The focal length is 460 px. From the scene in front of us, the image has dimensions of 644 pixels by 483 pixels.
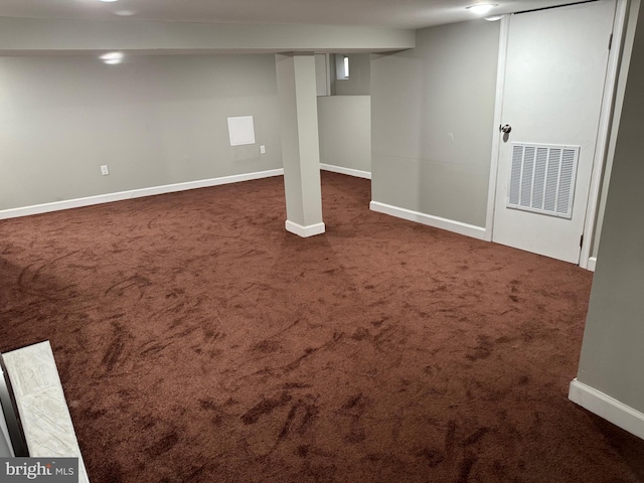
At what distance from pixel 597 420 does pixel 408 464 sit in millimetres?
941

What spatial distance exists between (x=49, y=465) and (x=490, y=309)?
2888 millimetres

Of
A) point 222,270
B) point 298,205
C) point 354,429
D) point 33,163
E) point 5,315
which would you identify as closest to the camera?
point 354,429

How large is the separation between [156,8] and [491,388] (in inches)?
117

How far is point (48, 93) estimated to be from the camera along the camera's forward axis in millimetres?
5891

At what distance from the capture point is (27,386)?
3.56ft

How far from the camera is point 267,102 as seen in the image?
7590 millimetres

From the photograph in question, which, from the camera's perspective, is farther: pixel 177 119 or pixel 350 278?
pixel 177 119

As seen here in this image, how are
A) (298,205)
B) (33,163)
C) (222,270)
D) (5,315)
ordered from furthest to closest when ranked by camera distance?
(33,163)
(298,205)
(222,270)
(5,315)

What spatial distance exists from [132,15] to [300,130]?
1825 millimetres

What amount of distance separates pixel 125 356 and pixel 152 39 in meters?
2.27

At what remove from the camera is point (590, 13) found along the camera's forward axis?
3.35 metres

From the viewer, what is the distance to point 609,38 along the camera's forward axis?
3285 millimetres

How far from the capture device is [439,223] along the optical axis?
4.98 metres

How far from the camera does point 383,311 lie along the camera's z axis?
3.21m

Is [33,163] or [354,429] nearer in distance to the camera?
[354,429]

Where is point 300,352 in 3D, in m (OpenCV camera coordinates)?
(-0.13, 0.67, 2.77)

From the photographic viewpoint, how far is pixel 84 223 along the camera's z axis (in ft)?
18.5

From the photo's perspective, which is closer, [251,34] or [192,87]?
[251,34]

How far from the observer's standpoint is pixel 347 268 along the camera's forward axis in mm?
3992

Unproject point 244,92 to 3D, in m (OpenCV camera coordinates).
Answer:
(-1.25, -2.39, 7.34)

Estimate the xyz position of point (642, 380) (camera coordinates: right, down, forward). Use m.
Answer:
(1.38, 0.60, 1.98)

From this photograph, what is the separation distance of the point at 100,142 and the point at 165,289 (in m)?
3.67
